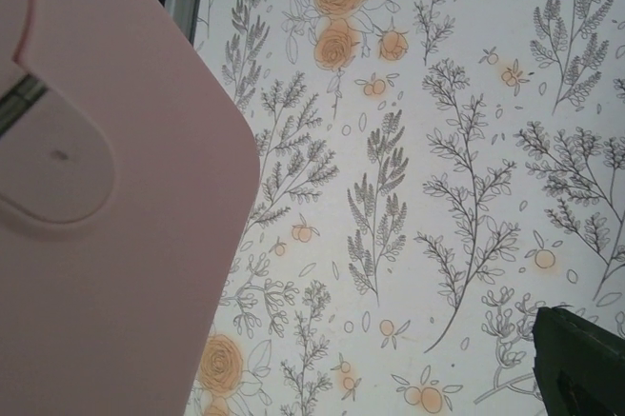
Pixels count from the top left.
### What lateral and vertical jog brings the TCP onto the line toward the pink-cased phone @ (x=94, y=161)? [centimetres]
You'd go 4 centimeters to the left and 5 centimeters up.

